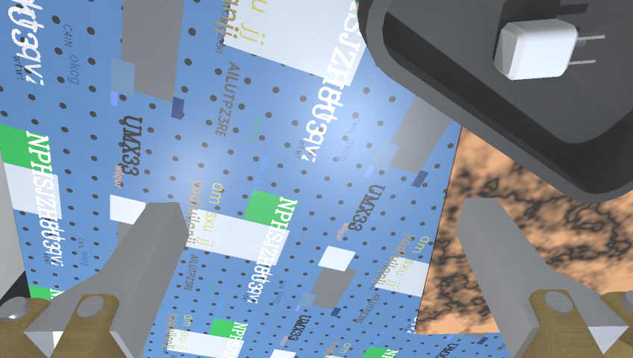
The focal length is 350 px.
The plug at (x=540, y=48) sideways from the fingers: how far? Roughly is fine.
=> From here, 11 cm right.
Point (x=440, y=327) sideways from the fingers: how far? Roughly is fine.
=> From here, 13 cm right.
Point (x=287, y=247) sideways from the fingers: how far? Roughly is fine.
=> From here, 3 cm left.
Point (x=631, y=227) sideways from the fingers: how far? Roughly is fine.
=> From here, 26 cm right.
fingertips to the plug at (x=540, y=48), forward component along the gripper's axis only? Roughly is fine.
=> It's 11 cm.
